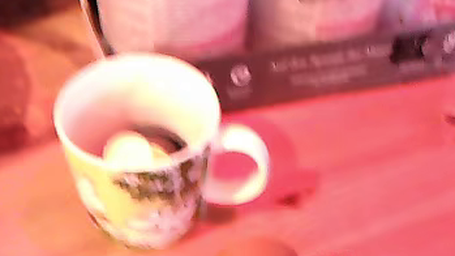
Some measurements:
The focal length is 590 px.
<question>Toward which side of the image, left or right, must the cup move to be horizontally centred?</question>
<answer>right</answer>
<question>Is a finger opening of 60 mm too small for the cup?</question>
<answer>yes</answer>
